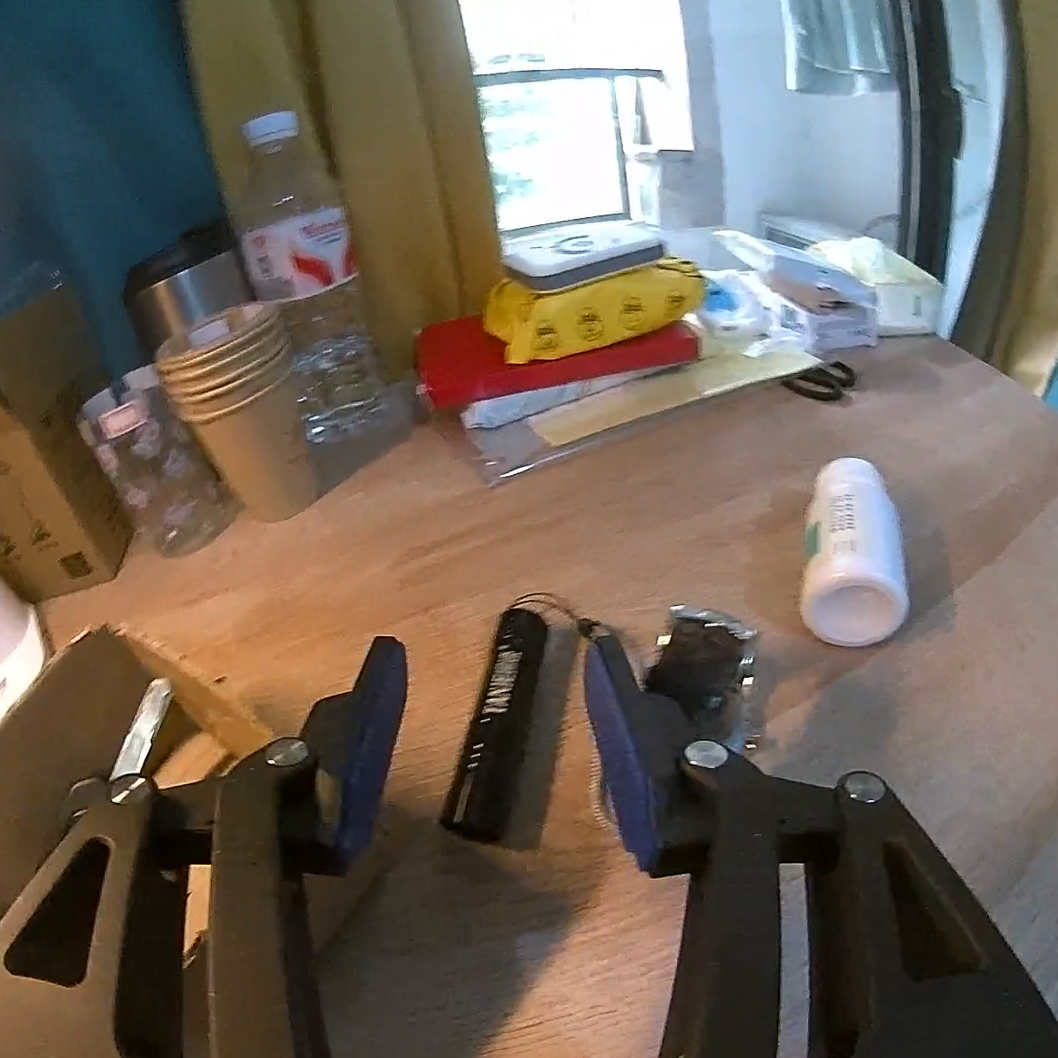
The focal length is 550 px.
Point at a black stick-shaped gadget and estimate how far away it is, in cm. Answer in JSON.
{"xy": [502, 725], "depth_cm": 16.8}
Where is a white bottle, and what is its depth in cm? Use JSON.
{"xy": [852, 556], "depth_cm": 16.1}
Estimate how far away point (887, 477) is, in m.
0.24
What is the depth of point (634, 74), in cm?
158.6
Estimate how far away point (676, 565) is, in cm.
23.0
